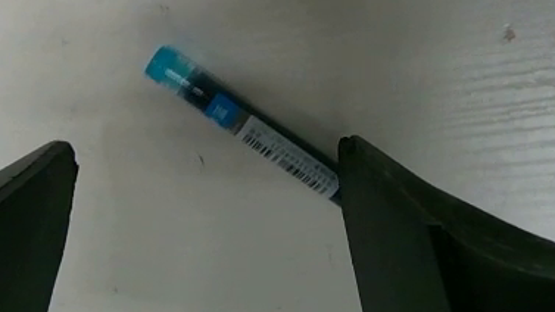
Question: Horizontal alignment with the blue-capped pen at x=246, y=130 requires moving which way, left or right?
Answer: right

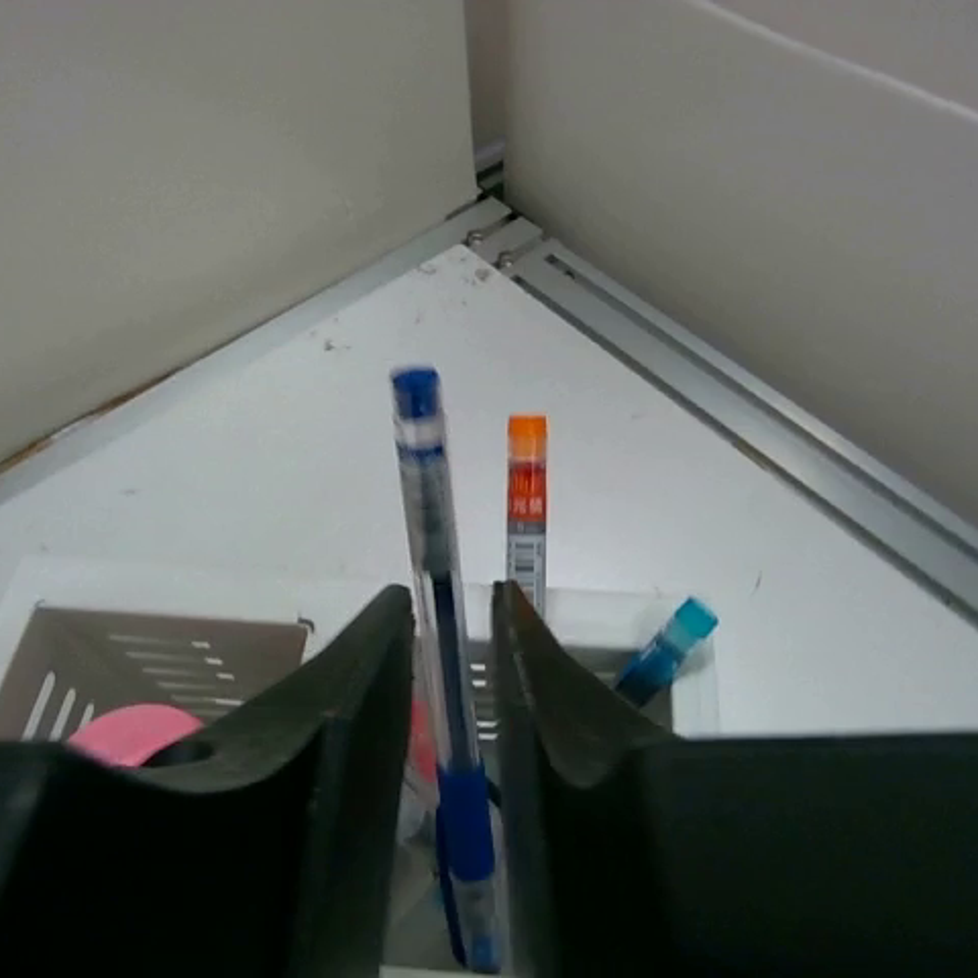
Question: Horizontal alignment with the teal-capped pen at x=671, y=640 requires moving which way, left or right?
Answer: right

